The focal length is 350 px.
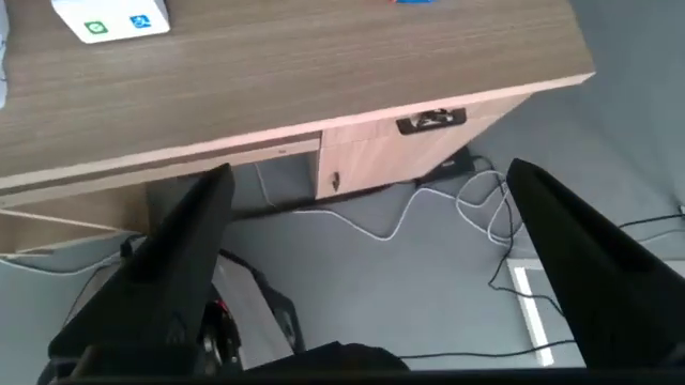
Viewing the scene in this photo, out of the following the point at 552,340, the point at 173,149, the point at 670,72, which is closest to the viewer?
the point at 173,149

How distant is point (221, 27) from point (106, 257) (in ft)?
2.97

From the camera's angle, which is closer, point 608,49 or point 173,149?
point 173,149

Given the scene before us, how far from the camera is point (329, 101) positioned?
0.41 m

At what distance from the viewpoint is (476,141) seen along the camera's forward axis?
1232mm

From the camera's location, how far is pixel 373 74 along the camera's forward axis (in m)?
0.42

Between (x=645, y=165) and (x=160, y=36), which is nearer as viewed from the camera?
(x=160, y=36)

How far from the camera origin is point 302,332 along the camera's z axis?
105.8 cm

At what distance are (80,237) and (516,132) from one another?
141.8 cm

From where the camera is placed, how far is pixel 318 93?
412 millimetres

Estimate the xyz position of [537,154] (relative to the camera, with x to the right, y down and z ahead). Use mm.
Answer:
(703, -130, 1244)

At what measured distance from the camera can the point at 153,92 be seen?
391 millimetres

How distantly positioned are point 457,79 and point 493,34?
88 mm

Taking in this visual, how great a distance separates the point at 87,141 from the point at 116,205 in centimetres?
59.5

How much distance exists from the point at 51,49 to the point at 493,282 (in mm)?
1199

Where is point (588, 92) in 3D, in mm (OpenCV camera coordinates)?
(946, -377, 1329)

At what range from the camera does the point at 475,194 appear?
46.94 inches

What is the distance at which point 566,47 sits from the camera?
0.47 m

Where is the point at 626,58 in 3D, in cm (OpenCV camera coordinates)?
(113.6, -52.8, 137.9)

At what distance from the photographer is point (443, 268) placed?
1.13 meters

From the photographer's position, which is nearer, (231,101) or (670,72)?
(231,101)

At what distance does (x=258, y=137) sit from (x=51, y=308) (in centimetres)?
101.9

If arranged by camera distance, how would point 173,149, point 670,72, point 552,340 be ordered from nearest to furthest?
1. point 173,149
2. point 552,340
3. point 670,72
